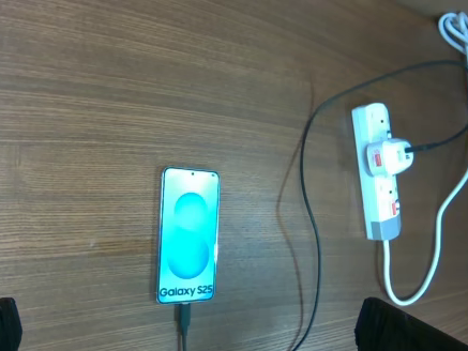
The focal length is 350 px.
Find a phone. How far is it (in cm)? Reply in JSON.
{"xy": [189, 197], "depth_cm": 38.2}
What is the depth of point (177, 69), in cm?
38.8
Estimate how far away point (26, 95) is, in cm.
31.6
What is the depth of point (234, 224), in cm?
42.1
